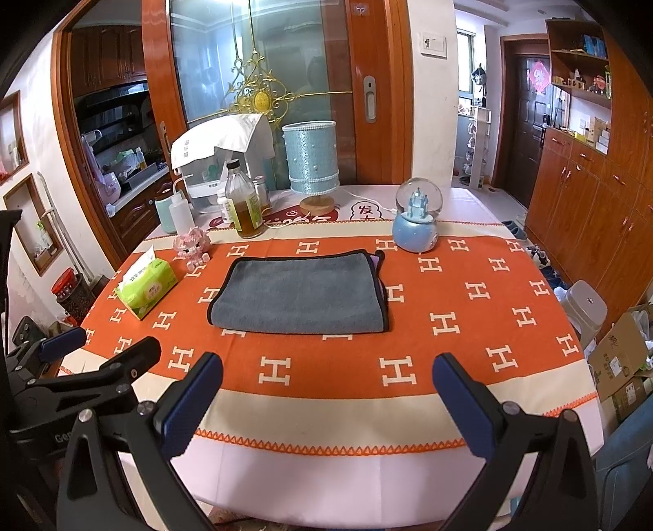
- How far is the spot at pixel (344, 406) from where the picture was taken? Use inches.
= 12
- From the viewpoint of this shot, is the spot at pixel (203, 263) under 11in away? Write 1 for yes and 0 for no.
= 0
- distance from camera to the spot at pixel (502, 292)? Use inches.
= 16
